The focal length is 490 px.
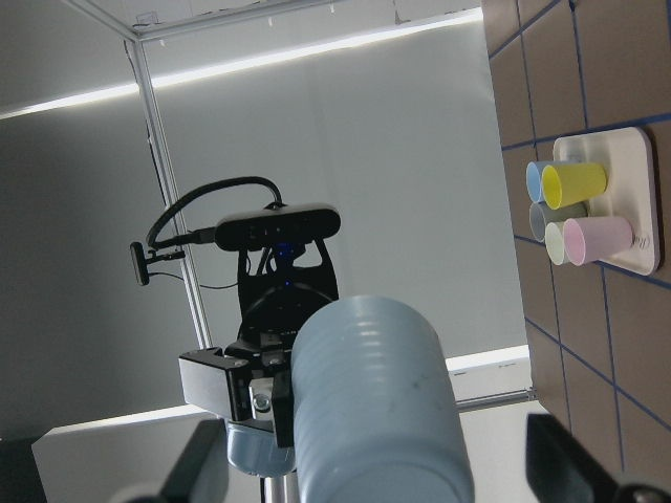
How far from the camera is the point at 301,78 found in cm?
239.9

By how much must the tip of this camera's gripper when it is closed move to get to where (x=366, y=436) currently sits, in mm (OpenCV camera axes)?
(-2, 3, 1)

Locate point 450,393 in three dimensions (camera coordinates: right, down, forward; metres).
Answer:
(0.044, 0.055, 0.189)

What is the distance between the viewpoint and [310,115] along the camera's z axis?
242.3cm

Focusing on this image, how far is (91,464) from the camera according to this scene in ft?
8.62

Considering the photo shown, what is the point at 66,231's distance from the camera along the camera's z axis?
8.333ft

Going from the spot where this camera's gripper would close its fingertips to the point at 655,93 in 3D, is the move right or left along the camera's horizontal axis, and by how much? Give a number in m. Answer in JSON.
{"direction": "right", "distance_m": 0.419}

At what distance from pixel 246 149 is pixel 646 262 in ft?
6.64

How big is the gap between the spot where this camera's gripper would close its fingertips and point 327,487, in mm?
24

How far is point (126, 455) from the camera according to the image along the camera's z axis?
2.61 meters

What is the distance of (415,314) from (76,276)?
274.8 centimetres

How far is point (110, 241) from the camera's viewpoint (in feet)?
8.31

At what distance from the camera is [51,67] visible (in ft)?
7.94

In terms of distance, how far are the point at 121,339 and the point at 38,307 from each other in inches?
18.90

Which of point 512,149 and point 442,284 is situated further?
point 442,284

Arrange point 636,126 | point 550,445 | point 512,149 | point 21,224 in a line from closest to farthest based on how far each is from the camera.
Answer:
point 550,445 < point 636,126 < point 512,149 < point 21,224

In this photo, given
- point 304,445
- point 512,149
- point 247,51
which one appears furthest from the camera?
point 247,51

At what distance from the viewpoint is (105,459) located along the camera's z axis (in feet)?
8.59

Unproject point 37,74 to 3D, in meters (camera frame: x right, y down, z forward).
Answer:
(-1.506, -0.886, 2.430)

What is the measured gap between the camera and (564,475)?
12.0cm

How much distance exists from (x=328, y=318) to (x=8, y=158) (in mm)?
2882

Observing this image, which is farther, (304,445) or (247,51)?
(247,51)

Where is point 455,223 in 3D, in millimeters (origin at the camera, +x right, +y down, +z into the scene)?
(596, -141, 2468)

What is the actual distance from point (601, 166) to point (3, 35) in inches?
110.25

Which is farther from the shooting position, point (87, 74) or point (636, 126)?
point (87, 74)

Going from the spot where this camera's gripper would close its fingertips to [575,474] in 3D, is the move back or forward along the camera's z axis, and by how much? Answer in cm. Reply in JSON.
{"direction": "back", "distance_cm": 4.6}

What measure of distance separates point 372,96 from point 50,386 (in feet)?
7.62
